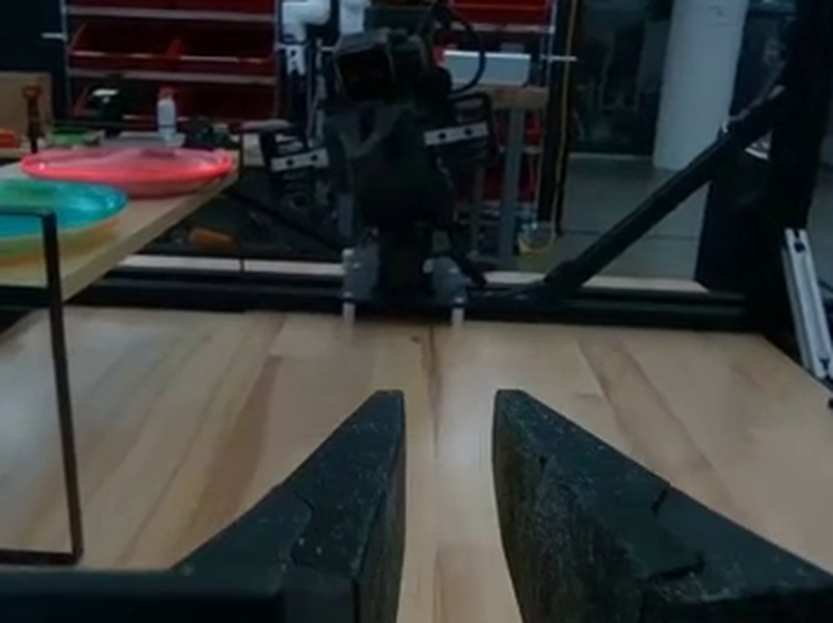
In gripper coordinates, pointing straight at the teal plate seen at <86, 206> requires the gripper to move down.
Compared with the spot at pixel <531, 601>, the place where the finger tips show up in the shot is higher.
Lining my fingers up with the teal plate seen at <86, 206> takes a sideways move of 19cm left.
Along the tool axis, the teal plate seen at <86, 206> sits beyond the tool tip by 33cm.
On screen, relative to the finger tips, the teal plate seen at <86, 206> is higher.
